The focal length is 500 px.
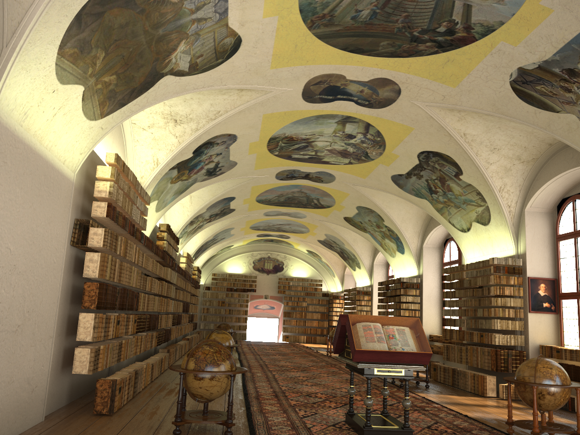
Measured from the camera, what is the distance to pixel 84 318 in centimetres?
900

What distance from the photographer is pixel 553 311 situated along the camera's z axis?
14.1 meters

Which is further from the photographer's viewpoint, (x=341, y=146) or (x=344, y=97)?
(x=341, y=146)

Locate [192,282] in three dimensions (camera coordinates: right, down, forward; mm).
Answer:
(-5697, 3215, 29454)

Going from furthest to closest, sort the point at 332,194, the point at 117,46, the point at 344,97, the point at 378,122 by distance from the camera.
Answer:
the point at 332,194 → the point at 378,122 → the point at 344,97 → the point at 117,46

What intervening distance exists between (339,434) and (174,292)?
13.6m

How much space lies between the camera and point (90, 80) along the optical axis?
25.3ft

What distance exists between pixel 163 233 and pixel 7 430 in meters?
10.6

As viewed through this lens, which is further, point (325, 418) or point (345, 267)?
point (345, 267)

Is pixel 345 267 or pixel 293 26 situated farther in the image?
pixel 345 267

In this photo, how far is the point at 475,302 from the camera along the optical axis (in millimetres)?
15054

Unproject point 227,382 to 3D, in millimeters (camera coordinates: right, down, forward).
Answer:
(-995, 2457, 7986)

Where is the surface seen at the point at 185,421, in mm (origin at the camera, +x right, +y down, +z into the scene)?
(-1608, 2979, 7729)

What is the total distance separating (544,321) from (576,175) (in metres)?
4.09

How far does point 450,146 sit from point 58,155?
1023cm

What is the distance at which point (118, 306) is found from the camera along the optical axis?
10589mm

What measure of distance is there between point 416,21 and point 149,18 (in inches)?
195

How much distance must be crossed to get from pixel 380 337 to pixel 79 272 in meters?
5.94

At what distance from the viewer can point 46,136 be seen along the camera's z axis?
7.41 metres

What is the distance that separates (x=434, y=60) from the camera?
10664mm

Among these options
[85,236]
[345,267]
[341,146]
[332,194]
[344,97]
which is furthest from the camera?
[345,267]

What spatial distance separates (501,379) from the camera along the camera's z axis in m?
15.0

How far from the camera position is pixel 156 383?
42.7ft
